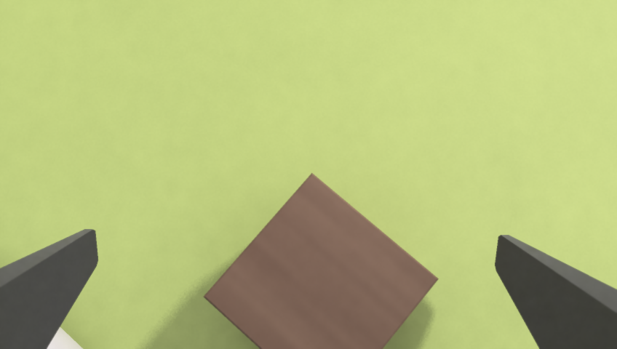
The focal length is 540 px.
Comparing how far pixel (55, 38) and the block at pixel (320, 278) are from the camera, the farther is pixel (55, 38).
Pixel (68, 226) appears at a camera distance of 161 millimeters.
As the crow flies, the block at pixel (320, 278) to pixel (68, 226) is 85 millimeters.
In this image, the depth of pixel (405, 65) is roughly 169 millimeters.
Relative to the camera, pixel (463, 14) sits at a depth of 172 millimeters.
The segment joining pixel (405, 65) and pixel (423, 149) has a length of 27 millimeters.
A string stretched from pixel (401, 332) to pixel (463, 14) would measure 100 millimeters.
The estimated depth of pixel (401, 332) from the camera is 152 millimeters.
